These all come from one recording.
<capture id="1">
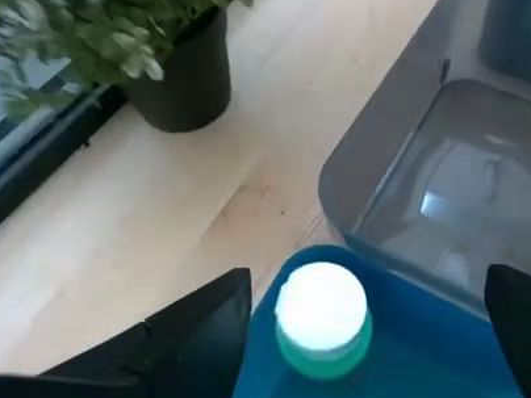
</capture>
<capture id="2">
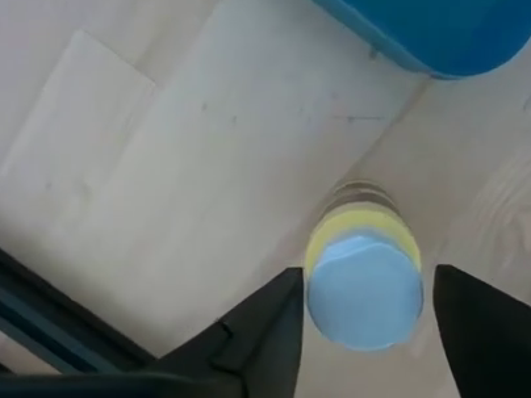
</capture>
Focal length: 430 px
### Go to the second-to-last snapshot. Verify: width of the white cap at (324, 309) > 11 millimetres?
yes

